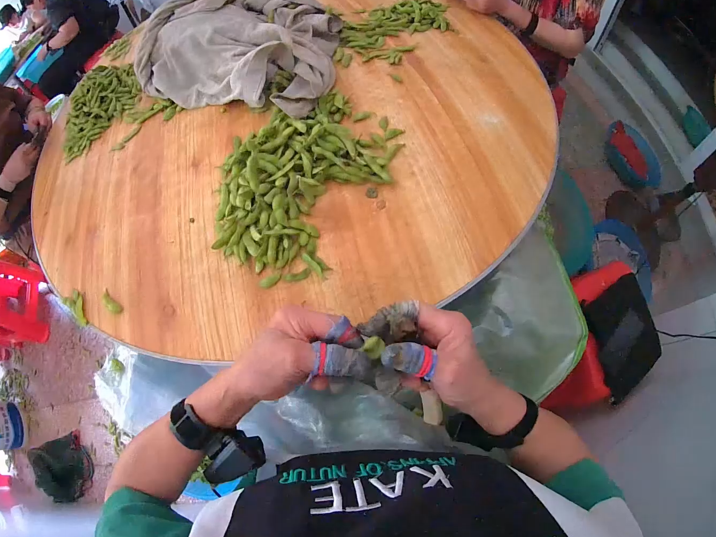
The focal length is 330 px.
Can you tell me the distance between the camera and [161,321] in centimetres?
34.9

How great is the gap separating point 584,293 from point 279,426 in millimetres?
643

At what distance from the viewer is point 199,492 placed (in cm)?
26.3

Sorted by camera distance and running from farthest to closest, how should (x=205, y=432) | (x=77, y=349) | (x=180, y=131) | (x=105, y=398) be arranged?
1. (x=77, y=349)
2. (x=180, y=131)
3. (x=105, y=398)
4. (x=205, y=432)

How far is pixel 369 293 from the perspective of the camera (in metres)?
0.367

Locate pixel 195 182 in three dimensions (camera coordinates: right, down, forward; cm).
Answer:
(-22.6, -12.4, 41.1)

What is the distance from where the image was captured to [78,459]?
0.777 m

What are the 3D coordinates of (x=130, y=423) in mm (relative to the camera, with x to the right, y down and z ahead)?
(-299, 208, 324)

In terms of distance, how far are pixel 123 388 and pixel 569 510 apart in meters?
0.536

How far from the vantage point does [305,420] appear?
35.9 centimetres

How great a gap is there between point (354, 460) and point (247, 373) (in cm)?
12.5

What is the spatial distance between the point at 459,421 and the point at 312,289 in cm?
22.9

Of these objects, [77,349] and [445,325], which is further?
[77,349]

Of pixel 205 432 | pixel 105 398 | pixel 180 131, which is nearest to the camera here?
pixel 205 432

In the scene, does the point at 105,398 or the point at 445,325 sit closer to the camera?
the point at 445,325

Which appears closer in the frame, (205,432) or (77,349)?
(205,432)

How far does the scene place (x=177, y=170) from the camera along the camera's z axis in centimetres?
41.8

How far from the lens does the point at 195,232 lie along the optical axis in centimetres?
38.8

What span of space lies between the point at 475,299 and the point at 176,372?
0.421m

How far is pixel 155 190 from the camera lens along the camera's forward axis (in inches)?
16.02

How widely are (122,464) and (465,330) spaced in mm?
354

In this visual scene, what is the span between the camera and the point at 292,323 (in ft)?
0.857

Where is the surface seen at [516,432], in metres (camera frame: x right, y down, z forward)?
(0.165, 0.160, 0.272)
